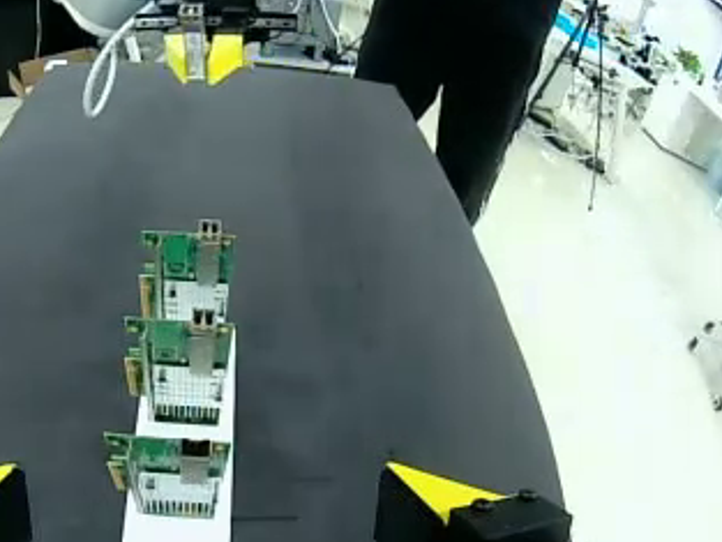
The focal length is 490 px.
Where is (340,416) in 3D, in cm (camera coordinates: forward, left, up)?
(40.9, 1.5, -12.4)

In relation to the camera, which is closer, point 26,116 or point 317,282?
point 317,282

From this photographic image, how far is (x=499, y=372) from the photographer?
488 mm

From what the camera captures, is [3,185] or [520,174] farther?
[520,174]

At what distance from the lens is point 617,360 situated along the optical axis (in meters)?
1.780

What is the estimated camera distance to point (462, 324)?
0.521m

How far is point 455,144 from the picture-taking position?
3.966ft

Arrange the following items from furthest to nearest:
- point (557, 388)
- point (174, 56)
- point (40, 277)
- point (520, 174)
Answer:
point (520, 174) → point (557, 388) → point (40, 277) → point (174, 56)

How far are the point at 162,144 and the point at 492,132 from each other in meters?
0.831

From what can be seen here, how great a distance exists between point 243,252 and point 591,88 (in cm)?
423.3

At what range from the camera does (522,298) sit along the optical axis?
185.2 centimetres

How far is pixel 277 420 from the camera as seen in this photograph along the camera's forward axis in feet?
1.278

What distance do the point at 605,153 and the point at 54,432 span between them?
3.516 metres

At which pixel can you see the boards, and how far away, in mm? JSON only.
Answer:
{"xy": [183, 367], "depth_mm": 290}

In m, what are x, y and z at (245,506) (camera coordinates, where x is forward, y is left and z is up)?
(0.332, 0.079, -0.179)

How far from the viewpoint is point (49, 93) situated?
66.4 cm

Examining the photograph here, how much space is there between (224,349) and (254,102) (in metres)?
0.569

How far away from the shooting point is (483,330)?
0.522 metres
